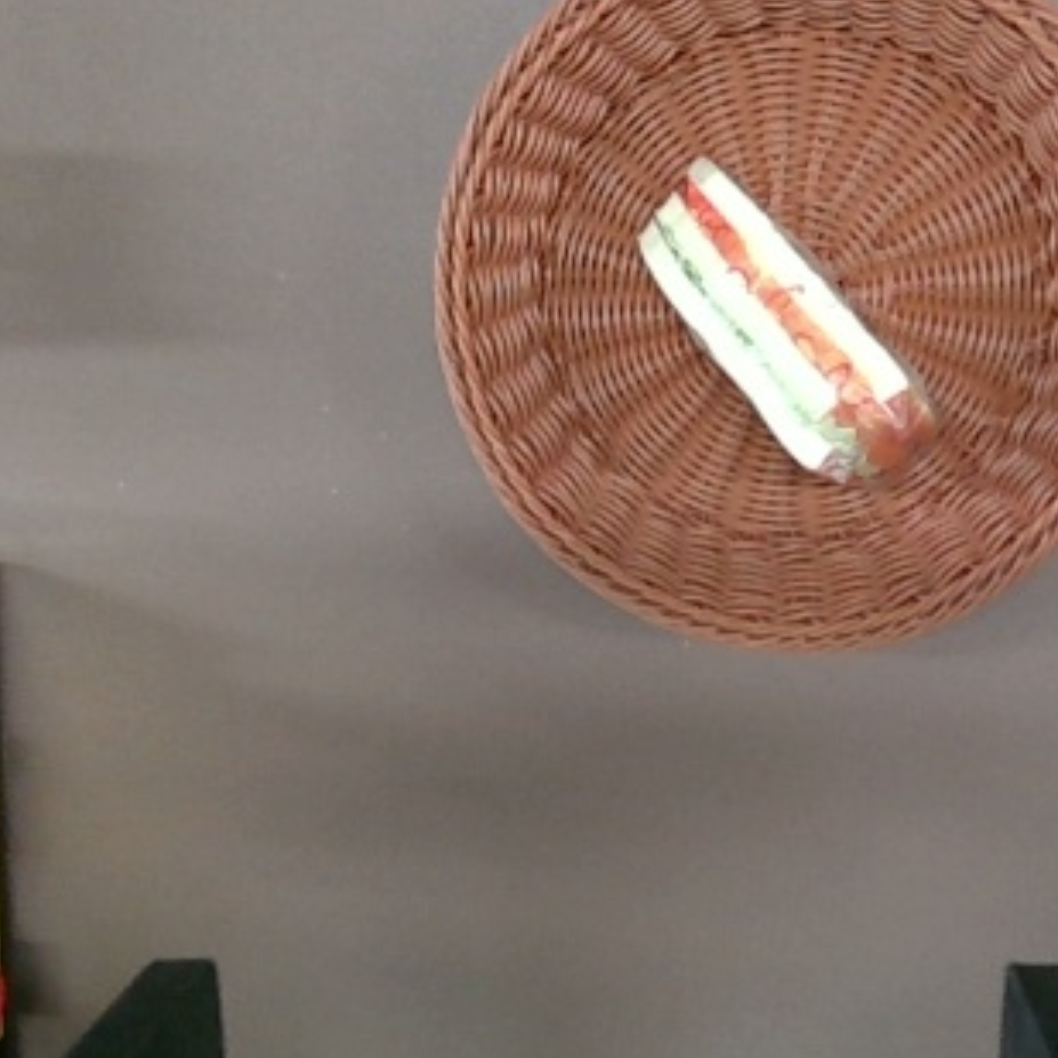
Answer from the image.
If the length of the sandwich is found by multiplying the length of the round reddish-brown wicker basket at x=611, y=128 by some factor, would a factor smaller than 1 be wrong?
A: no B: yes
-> A
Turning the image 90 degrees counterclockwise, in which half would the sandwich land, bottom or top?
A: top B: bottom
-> A
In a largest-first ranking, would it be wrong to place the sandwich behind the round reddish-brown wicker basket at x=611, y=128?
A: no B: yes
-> A
